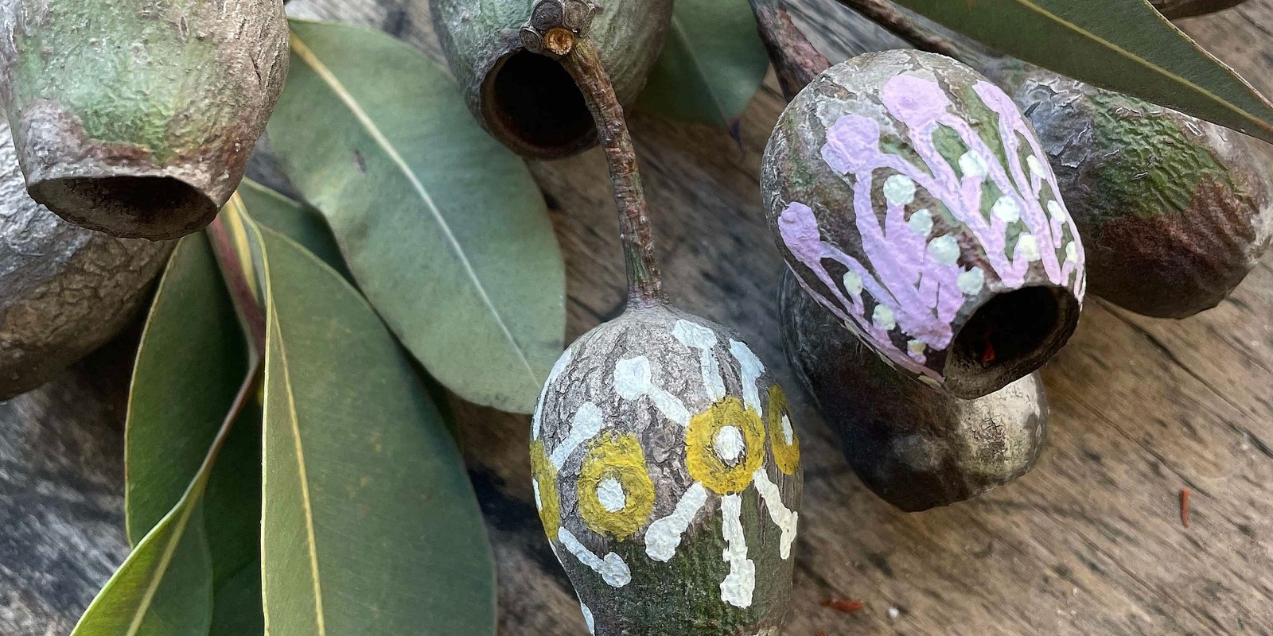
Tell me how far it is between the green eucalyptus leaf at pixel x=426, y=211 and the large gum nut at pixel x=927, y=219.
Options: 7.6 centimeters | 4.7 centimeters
7.6 centimeters

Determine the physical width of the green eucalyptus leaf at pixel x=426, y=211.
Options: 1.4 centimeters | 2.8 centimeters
2.8 centimeters

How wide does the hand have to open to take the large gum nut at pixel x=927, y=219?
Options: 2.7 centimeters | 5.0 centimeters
2.7 centimeters

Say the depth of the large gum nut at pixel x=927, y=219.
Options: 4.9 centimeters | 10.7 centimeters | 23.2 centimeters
10.7 centimeters

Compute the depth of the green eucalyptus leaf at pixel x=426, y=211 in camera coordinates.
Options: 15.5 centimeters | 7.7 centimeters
15.5 centimeters

